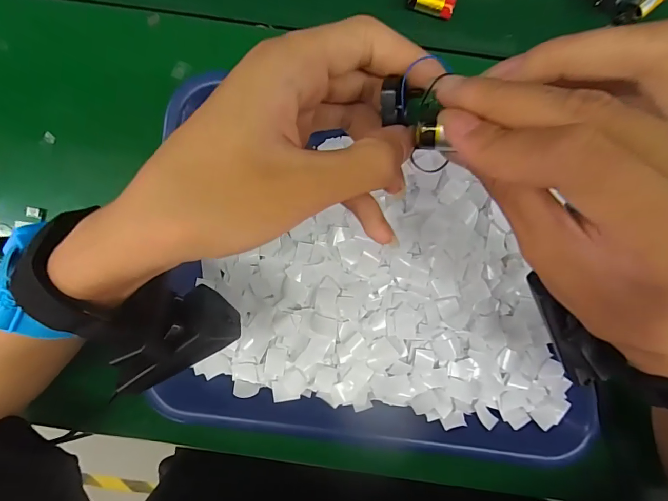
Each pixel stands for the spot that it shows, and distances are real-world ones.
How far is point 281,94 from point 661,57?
0.374ft

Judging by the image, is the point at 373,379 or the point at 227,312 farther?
the point at 373,379

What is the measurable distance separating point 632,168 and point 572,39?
55mm

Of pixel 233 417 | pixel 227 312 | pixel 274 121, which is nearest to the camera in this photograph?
pixel 274 121

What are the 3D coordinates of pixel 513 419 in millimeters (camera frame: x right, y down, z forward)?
(138, 130, 305)

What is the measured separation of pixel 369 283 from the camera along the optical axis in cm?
30.3

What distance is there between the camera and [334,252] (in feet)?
0.990

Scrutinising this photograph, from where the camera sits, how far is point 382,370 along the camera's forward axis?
299mm

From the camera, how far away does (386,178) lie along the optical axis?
14.7cm

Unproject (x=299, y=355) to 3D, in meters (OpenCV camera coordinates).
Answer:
(-0.026, 0.081, 0.300)

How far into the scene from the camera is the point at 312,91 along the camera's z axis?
145 mm

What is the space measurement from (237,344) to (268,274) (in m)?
0.060

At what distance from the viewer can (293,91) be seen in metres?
0.137

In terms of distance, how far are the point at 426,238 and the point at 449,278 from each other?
3.5 cm

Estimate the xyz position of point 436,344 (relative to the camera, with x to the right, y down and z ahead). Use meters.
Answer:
(0.080, 0.073, 0.307)

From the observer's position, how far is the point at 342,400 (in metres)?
0.297

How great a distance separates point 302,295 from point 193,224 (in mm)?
175

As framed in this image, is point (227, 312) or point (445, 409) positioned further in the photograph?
point (445, 409)

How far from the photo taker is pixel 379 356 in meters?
0.298

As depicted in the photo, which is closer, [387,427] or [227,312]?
[227,312]

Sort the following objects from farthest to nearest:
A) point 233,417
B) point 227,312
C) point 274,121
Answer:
point 233,417, point 227,312, point 274,121

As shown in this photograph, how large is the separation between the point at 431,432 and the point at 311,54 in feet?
0.873

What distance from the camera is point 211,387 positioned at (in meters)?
0.296
